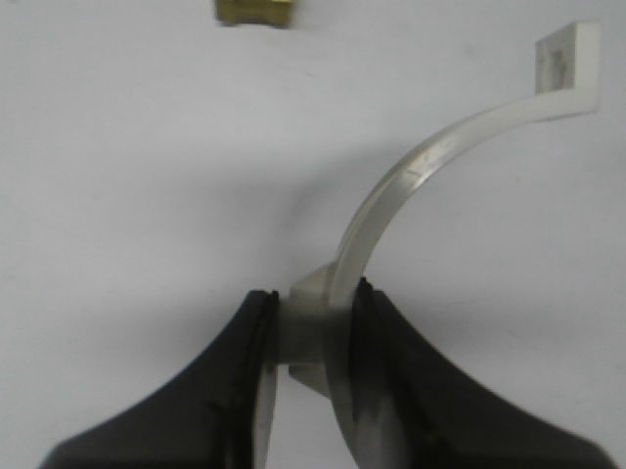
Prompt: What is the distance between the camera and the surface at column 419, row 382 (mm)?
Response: 77 mm

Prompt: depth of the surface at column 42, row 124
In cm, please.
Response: 21.7 cm

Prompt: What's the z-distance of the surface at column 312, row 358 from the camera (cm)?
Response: 12.9 cm

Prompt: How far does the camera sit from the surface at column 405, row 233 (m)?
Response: 0.237 m

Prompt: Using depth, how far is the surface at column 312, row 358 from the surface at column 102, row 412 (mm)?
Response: 141 mm

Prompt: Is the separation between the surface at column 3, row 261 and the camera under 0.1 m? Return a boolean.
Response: false

